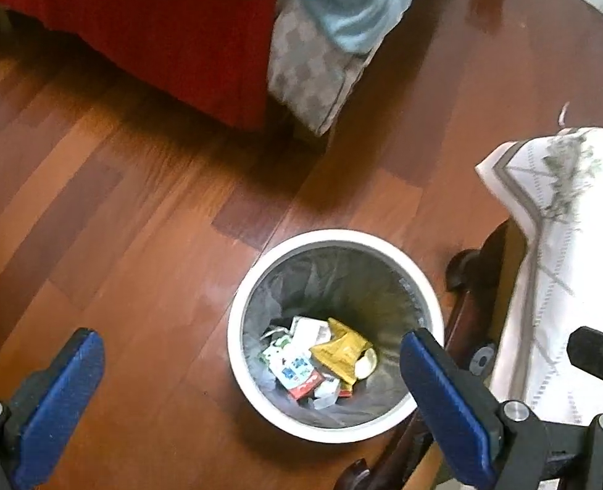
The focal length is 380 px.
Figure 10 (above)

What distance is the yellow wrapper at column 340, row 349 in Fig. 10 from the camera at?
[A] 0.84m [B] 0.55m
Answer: B
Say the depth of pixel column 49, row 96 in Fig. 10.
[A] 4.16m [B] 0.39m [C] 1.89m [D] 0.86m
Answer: D
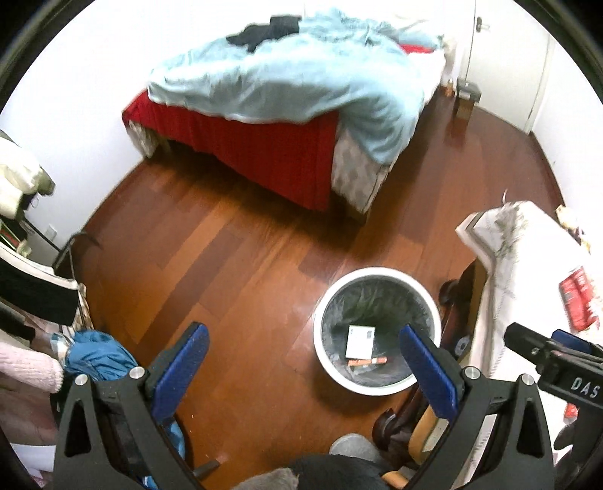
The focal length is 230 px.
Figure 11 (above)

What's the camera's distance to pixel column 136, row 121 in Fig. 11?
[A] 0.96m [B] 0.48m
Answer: A
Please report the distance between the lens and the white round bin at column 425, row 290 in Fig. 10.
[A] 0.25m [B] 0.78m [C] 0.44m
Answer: C
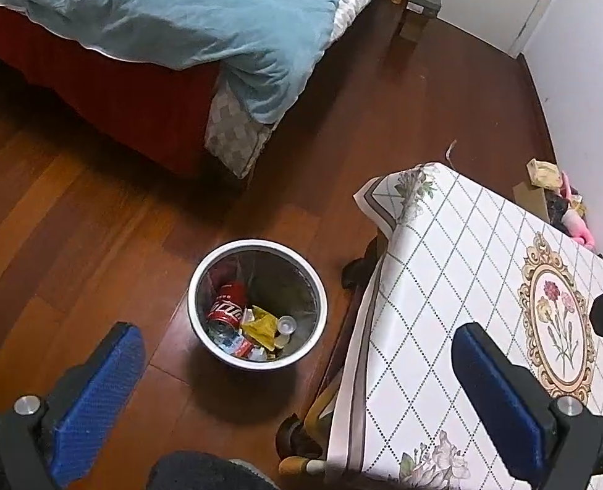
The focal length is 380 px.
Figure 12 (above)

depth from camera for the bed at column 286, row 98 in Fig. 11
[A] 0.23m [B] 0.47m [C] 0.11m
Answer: B
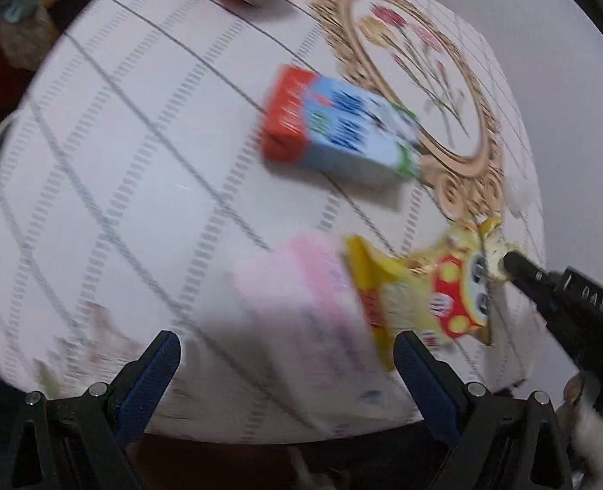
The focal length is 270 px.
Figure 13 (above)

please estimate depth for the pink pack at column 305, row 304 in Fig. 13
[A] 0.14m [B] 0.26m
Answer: A
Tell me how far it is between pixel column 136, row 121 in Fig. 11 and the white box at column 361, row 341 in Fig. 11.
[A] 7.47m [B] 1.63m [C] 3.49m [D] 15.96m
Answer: B
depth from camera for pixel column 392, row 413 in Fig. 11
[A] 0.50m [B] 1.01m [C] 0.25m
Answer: A
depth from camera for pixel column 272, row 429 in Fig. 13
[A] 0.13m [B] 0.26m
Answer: A
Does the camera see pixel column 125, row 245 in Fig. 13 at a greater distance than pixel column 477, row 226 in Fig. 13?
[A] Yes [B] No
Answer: B
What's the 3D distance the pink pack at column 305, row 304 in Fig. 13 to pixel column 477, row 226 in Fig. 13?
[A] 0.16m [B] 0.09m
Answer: A
